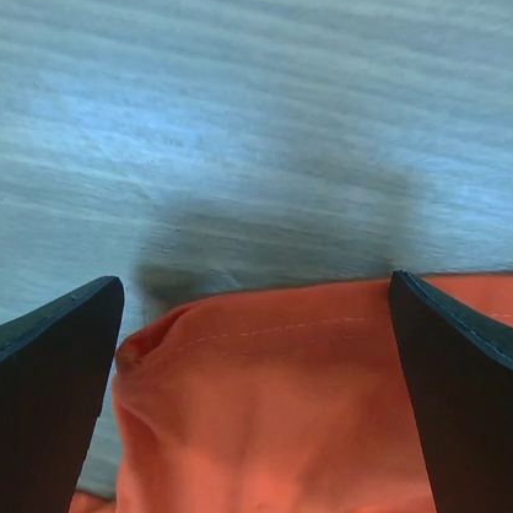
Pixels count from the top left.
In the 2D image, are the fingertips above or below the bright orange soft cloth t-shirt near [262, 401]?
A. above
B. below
A
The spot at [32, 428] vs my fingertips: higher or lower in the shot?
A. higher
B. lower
B
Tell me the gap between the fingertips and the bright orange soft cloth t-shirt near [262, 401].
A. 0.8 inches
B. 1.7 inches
B
